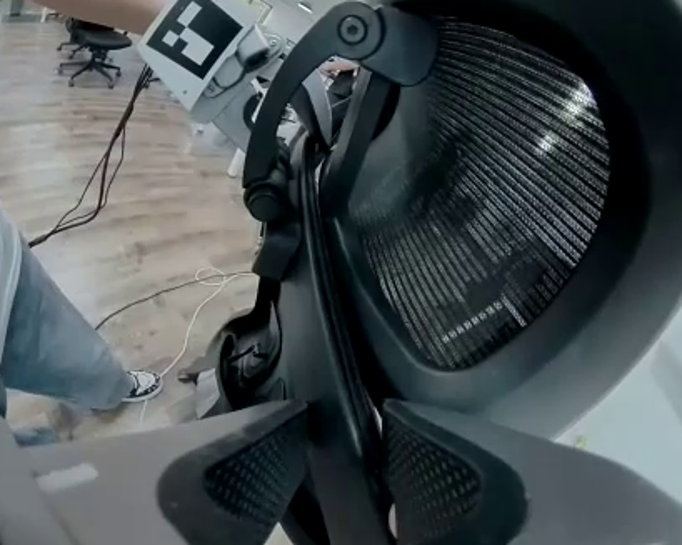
Input: Is pixel (x=132, y=334) further away from the camera than pixel (x=174, y=294)?
Output: no
Input: Work out how far pixel (x=195, y=195) is from the camera's viewpoint. In mm, please. Roughly is fine. Use a full sentence.
Output: Relative to the camera, pixel (x=195, y=195) sits at a depth of 1569 millimetres.
Input: What's the distance from my viewpoint to pixel (x=129, y=317) (mm)? Roughly is fine. Use a full sentence.
Output: Pixel (x=129, y=317) is at a depth of 897 millimetres.
Input: What is the direct line distance between pixel (x=174, y=294) and pixel (x=132, y=334) (mm)? Roughly is fine. Use a full sentence.
Output: The distance from pixel (x=174, y=294) to pixel (x=132, y=334) is 281 millimetres.
Input: Where along the depth axis is pixel (x=192, y=324), counting from the camera (mm)? Roughly is fine. Use a full sentence.
Output: Looking through the camera, pixel (x=192, y=324) is about 1063 millimetres away.
Input: If you measured from the camera, would pixel (x=219, y=97) or pixel (x=214, y=154) be closer? Use a full sentence.
Output: Checking pixel (x=219, y=97) against pixel (x=214, y=154), the one with less depth is pixel (x=219, y=97).
